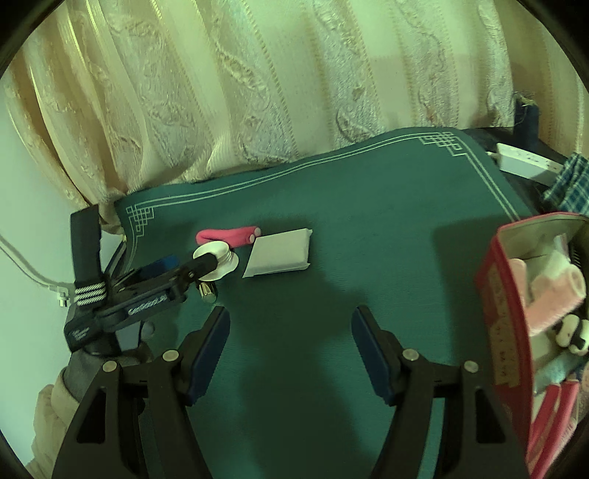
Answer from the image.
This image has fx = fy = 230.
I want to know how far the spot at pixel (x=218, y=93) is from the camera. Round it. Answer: 29 cm.
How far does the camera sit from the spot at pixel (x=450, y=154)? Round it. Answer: 25 cm.
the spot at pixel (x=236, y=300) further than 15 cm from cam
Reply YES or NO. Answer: YES.
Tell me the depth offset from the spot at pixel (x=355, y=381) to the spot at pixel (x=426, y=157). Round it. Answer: 12 cm.
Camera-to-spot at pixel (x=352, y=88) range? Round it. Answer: 27 cm.
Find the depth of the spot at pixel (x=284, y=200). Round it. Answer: 34 cm.
